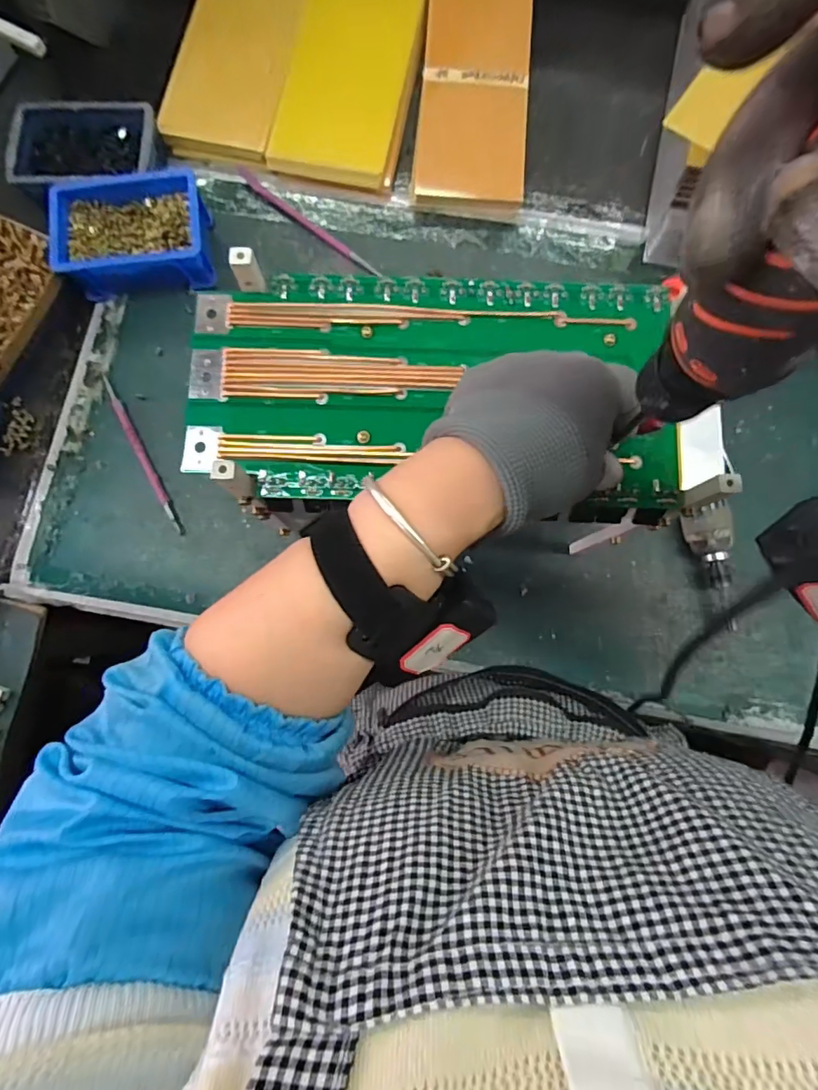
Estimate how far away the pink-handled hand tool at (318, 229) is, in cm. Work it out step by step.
Edges: (238, 172), (381, 279)
Actual span across the line of sight ≈ 19.3 cm
Span in pixels = √((381 - 238)² + (279 - 172)²) = 179 px
Focal length ≈ 530 px
Distance = focal length · actual span / span in pixels = 530 · 19.3 / 179 = 57.1 cm
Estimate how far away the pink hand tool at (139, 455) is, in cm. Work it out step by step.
Edges: (102, 376), (181, 535)
Actual span across the line of sight ≈ 18.0 cm
Span in pixels = √((181 - 102)² + (535 - 376)²) = 178 px
Distance = focal length · actual span / span in pixels = 530 · 18.0 / 178 = 53.6 cm
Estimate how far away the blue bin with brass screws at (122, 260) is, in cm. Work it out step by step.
Edges: (48, 235), (209, 235)
Actual span across the line of sight ≈ 16.6 cm
Span in pixels = 209 - 48 = 161 px
Distance = focal length · actual span / span in pixels = 530 · 16.6 / 161 = 54.6 cm
